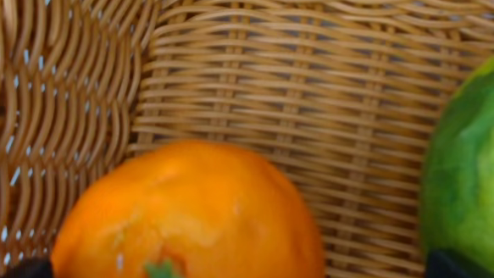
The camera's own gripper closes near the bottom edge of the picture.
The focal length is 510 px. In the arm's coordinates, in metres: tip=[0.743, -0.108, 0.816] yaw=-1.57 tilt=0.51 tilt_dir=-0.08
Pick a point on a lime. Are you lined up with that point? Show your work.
Lime: pixel (460, 190)
Where the gripper would land: (232, 271)
Offset right in the picture: about 0.065 m
Offset up in the picture: about 0.021 m
Picture right, in the arm's axes = (cos(yaw), sin(yaw)) = (cos(-1.57), sin(-1.57)) = (0.001, -1.000)
Picture up, in the arm's axes = (-sin(yaw), cos(yaw)) = (1.000, 0.001)
Move = offset right * picture right + offset up * picture up = 0.065 * (0.001, -1.000) + 0.021 * (1.000, 0.001) = (0.021, -0.065) m
Goal = tip + move = (0.743, -0.108) + (0.021, -0.065) = (0.764, -0.173) m
Length of the move = sqrt(0.021^2 + (-0.065)^2) = 0.068 m
Lined up (within 0.02 m)? 0.068 >= 0.02, so no
